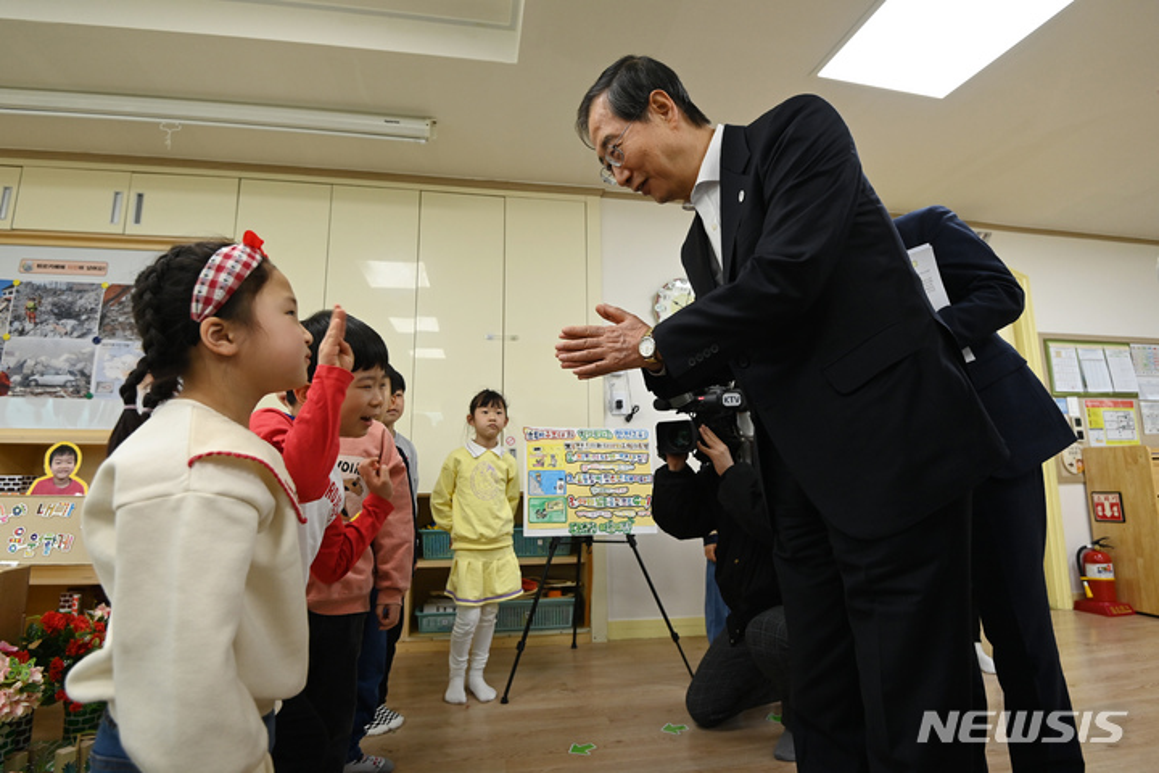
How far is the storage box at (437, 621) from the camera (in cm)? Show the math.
Edge pixels: (416, 620), (454, 620)
Actual span ≈ 19.9 cm
Span in the image = 454 - 416 = 38 px
Focal length ≈ 580 px
Depth = focal length * actual span / span in the image = 580 * 19.9 / 38 = 303.7 cm
